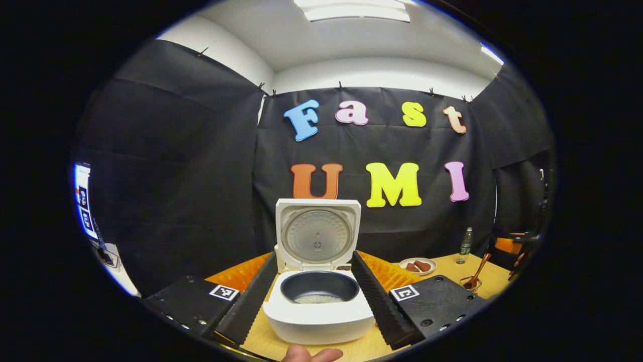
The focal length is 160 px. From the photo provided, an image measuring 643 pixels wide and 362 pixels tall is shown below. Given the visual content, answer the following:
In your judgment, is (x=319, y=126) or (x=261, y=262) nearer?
(x=261, y=262)

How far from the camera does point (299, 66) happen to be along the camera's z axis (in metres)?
1.523

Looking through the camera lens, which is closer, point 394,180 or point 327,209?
point 327,209

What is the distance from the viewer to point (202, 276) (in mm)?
536

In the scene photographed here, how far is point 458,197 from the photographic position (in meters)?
0.722

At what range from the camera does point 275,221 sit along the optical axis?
0.917 metres

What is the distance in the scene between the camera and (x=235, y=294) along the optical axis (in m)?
0.058

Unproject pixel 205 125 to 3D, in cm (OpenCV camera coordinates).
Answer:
(-60.9, -35.2, 63.1)

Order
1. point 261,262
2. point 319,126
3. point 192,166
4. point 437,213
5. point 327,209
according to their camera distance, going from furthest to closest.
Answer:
point 319,126 > point 437,213 > point 192,166 > point 327,209 > point 261,262

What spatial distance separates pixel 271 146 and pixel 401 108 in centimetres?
93.7

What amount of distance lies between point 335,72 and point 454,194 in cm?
172.6

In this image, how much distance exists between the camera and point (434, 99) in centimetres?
83.7

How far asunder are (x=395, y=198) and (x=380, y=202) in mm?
90

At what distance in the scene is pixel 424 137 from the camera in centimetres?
83.8

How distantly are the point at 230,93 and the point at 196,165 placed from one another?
55.0cm

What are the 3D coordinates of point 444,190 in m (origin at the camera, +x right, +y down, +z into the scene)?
(0.753, 0.041, 0.768)

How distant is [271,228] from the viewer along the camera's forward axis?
93.2 centimetres

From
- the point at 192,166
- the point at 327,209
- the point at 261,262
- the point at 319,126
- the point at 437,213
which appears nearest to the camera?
the point at 261,262

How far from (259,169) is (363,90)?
0.969 meters

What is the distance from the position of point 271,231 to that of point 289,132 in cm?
73.9

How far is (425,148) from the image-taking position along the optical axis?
831mm

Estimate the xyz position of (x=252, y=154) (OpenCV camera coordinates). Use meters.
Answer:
(-0.443, -0.222, 0.958)

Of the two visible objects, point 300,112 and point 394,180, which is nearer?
point 394,180
